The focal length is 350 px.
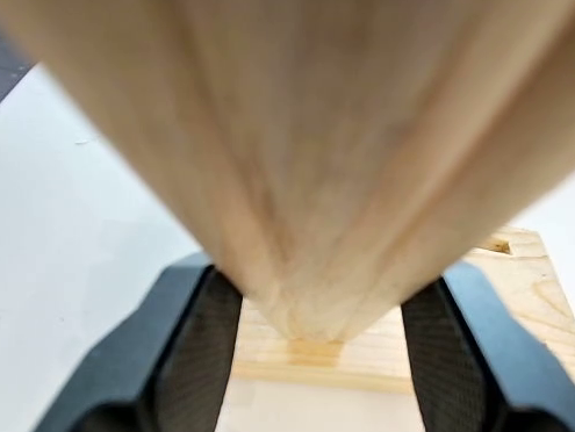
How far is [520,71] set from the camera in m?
0.041

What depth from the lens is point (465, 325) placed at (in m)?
0.059

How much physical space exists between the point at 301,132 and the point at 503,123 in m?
0.027

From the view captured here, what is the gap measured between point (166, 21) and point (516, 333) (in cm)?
7.0

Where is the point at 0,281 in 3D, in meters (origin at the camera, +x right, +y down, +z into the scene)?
(-0.152, 0.035, 0.196)

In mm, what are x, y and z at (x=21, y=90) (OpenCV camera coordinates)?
(-195, -92, 281)

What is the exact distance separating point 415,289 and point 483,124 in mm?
40

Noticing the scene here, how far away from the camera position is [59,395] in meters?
0.054

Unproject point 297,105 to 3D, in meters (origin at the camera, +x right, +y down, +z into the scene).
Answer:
(0.001, -0.014, 0.047)

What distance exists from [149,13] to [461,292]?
0.214 feet

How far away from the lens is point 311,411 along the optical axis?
0.151 meters

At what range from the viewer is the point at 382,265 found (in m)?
0.068

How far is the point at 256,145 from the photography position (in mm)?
53

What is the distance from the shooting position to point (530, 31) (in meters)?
0.038

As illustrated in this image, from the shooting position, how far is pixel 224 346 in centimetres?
7.7

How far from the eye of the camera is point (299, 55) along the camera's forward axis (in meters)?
0.043

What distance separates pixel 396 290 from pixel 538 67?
0.050 m

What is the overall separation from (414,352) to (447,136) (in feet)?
0.161
